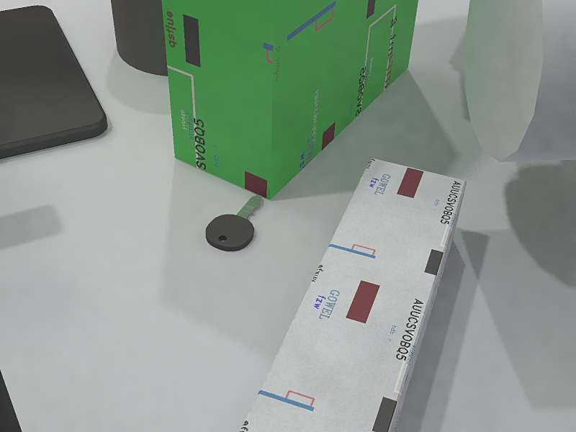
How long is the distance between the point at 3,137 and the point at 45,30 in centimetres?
11.5

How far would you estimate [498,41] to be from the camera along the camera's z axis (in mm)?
302

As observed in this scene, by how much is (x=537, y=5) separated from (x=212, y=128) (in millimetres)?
166

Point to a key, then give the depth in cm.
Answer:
[233,228], 35.9 cm

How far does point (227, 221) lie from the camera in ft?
1.191

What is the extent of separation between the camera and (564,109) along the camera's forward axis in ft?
0.888

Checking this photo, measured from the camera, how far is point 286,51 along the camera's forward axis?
33.4 centimetres

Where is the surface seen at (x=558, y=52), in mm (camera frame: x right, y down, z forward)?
(92, -55, 262)

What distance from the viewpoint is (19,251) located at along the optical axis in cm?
34.8

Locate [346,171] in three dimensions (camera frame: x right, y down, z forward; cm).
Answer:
(3.1, -2.3, 40.0)

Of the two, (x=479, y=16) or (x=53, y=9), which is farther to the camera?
(x=53, y=9)

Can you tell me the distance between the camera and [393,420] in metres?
0.249

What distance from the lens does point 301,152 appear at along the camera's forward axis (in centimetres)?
38.9

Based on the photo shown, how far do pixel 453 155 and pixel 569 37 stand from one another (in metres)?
0.154

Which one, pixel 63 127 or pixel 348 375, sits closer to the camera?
pixel 348 375

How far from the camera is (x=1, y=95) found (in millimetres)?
428

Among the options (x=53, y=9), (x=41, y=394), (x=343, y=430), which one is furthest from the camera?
(x=53, y=9)

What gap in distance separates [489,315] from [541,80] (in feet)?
0.359
